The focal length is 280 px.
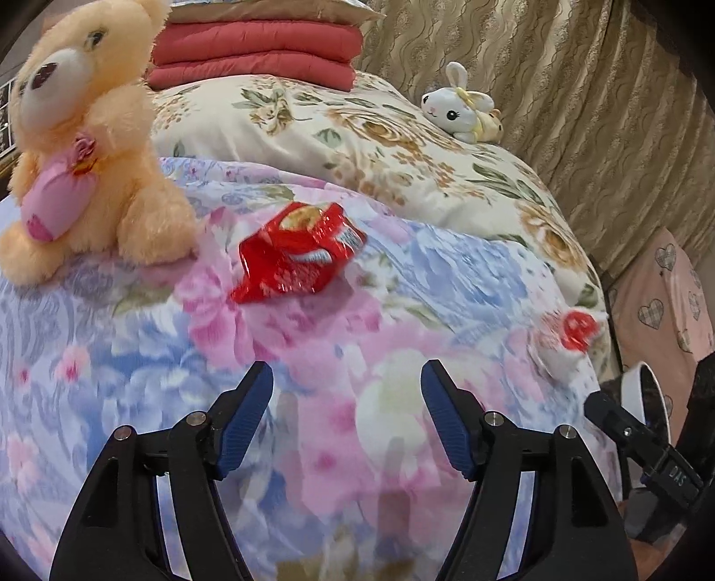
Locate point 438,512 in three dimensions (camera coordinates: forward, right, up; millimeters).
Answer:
(107, 50, -117)

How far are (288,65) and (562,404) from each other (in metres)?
0.77

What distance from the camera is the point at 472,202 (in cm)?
35.3

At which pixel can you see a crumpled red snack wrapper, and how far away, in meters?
(297, 252), 0.140 meters

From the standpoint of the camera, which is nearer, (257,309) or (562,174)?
(257,309)

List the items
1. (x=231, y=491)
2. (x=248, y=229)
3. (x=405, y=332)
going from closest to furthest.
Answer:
(x=231, y=491) < (x=405, y=332) < (x=248, y=229)

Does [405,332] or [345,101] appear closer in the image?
[405,332]

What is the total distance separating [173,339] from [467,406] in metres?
0.15

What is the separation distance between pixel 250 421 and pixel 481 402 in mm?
147

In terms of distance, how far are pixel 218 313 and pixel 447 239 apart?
22.6 cm

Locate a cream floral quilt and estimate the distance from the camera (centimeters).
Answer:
(380, 147), 36.3 centimeters

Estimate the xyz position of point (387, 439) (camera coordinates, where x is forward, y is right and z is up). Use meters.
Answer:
(0.131, 0.023, -0.078)

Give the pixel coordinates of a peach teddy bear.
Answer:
[85, 134]

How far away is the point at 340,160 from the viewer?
13.27 inches

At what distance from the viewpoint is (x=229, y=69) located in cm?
43.9

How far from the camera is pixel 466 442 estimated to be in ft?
0.22

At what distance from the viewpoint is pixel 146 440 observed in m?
0.06

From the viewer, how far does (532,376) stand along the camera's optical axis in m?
0.18

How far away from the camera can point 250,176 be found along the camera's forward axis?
30.9cm

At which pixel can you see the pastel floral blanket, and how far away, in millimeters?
(134, 357), 120 millimeters

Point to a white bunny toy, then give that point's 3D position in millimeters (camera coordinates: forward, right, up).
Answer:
(462,105), at (505, 286, 454)

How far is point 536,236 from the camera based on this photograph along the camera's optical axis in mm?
340
